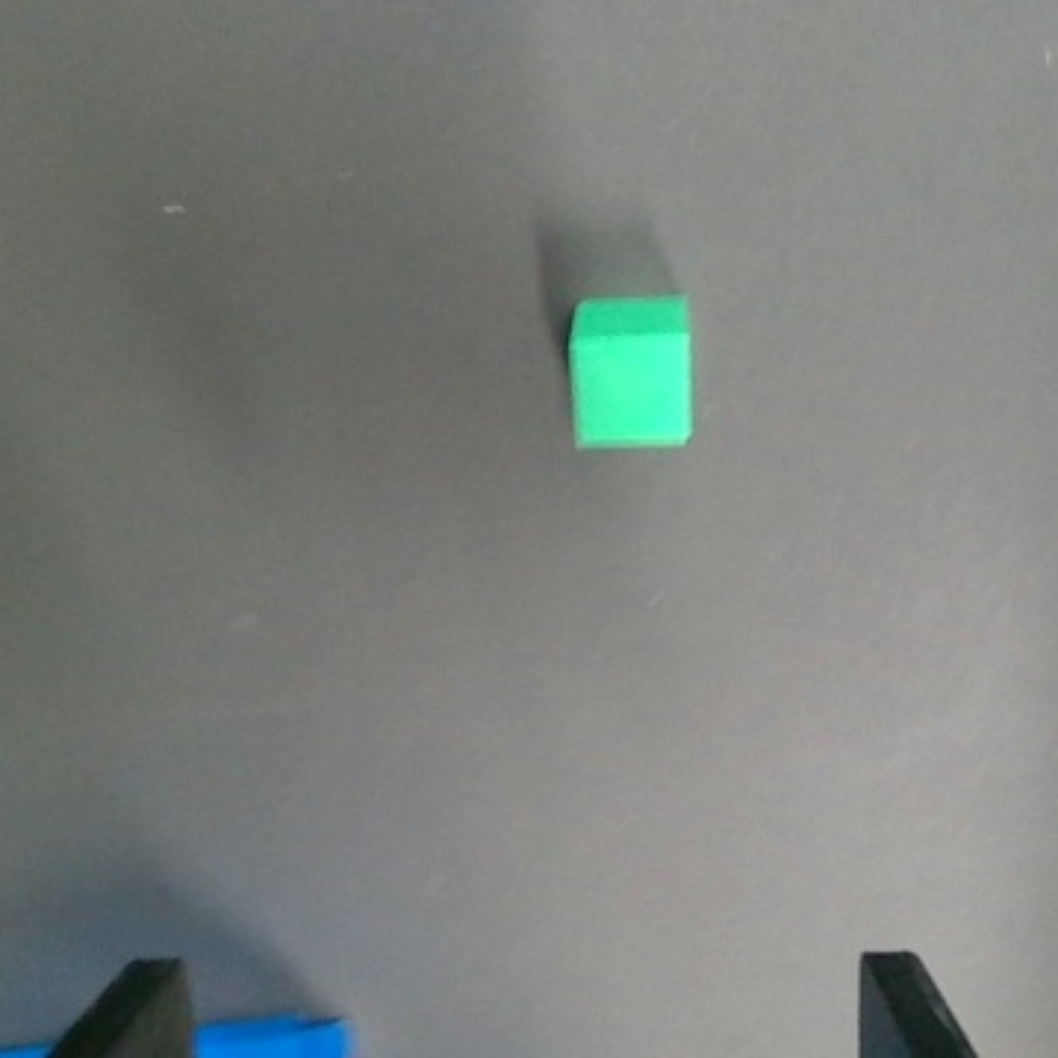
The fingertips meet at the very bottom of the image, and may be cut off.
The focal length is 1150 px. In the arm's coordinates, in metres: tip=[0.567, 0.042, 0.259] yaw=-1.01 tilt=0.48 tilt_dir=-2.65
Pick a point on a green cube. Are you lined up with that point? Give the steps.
Green cube: at (629, 349)
Going straight down, the gripper lands at: (591, 403)
Offset right in the picture ≈ 0.012 m
Offset up in the picture ≈ 0.017 m
Picture right, in the arm's axes = (cos(yaw), sin(yaw)) = (cos(-1.01), sin(-1.01)) = (0.532, -0.847)
Picture up, in the arm's axes = (-sin(yaw), cos(yaw)) = (0.847, 0.532)
Move = offset right × picture right + offset up × picture up = 0.012 × (0.532, -0.847) + 0.017 × (0.847, 0.532) = (0.021, -0.001) m
Goal = tip + move = (0.567, 0.042) + (0.021, -0.001) = (0.588, 0.041) m
Distance to move = √(0.021² + (-0.001)²) = 0.021 m
Lined up (within 0.02 m)? 0.021 ≥ 0.02, so no
